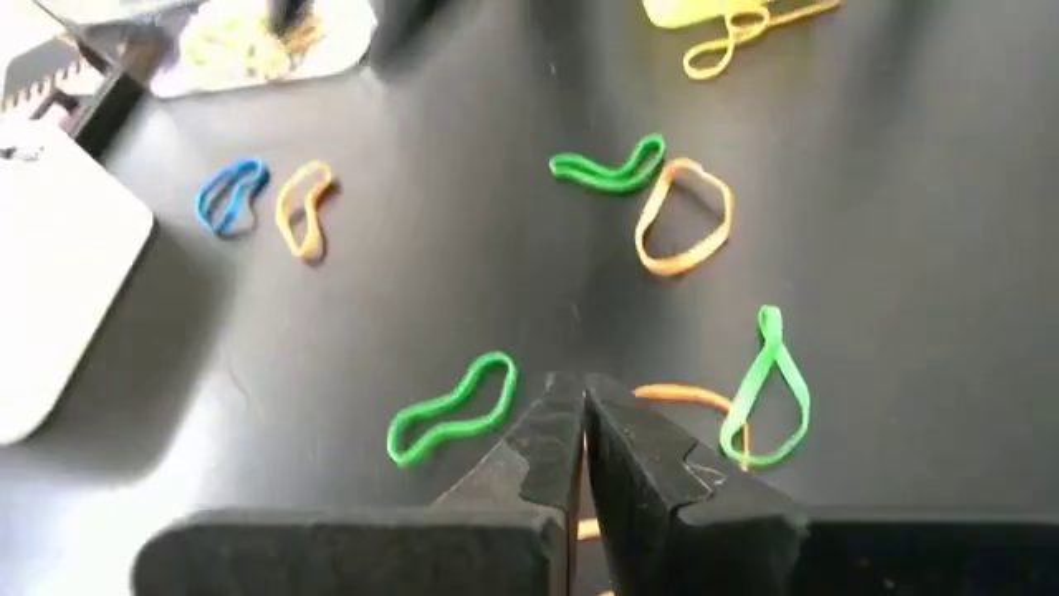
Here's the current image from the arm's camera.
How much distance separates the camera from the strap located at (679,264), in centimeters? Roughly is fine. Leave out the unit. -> 27
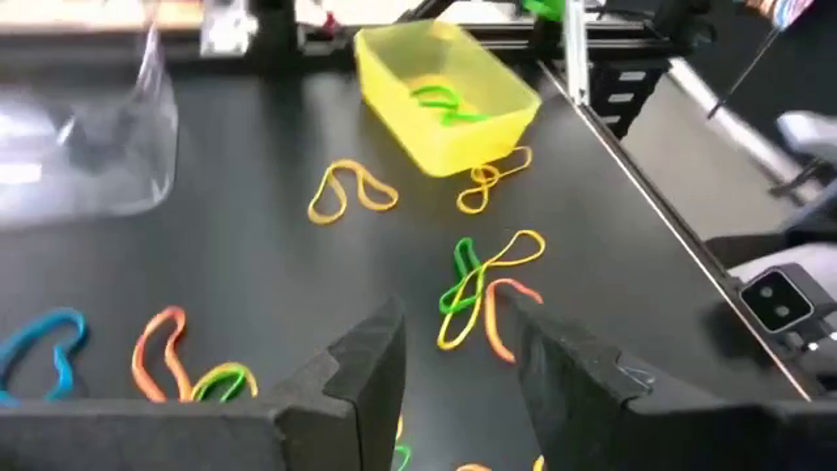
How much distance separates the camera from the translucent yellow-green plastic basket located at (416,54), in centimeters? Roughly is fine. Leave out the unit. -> 51
